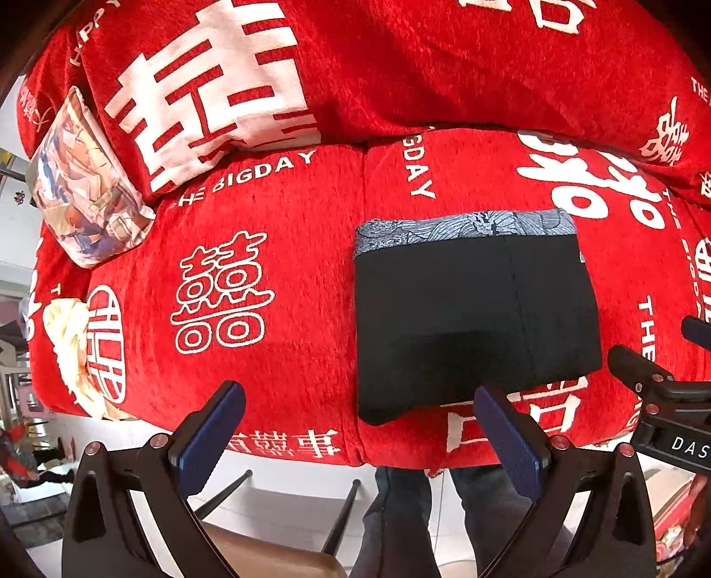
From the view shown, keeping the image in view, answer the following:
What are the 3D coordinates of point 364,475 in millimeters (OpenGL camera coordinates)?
(20, -537, -742)

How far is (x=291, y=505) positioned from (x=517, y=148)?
1.169 m

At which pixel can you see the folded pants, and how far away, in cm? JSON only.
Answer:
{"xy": [471, 320], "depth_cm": 24.8}

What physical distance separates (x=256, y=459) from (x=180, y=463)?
94.0 cm

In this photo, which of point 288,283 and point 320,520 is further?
point 320,520

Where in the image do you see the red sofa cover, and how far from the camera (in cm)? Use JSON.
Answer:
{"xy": [275, 355], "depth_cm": 34.0}

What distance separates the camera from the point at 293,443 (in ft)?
1.126

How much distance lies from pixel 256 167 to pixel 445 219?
1.093ft

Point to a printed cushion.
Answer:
[84,187]

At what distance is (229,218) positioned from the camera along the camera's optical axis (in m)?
0.388

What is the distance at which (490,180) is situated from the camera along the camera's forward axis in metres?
0.336

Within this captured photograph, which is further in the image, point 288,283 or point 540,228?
point 288,283

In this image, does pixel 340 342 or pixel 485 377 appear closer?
pixel 485 377

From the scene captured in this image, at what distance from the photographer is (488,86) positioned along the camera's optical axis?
0.852 feet

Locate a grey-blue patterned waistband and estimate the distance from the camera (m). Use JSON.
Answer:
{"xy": [462, 226], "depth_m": 0.258}

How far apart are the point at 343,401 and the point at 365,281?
0.159 metres

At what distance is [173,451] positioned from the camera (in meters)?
0.063

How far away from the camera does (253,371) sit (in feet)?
1.117

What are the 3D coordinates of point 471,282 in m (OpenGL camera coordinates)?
(0.110, 0.021, -0.253)

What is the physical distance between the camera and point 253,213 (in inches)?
15.15

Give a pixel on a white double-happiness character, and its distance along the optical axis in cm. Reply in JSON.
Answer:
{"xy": [220, 294], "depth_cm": 36.2}

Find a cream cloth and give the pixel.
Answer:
(66, 343)

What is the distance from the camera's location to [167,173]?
36.2 centimetres
